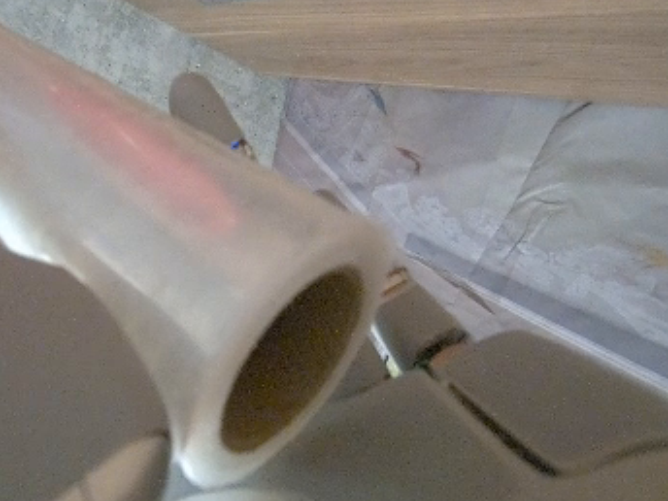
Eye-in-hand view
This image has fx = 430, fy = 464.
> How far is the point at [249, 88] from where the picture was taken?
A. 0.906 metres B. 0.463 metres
A.
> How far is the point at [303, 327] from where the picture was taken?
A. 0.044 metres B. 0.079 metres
B.
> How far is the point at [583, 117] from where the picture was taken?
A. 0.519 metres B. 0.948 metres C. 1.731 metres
A.
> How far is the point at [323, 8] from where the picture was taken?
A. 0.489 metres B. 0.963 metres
A.
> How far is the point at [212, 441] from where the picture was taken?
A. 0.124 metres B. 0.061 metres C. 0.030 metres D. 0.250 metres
B.
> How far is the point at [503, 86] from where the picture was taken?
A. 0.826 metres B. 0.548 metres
B.
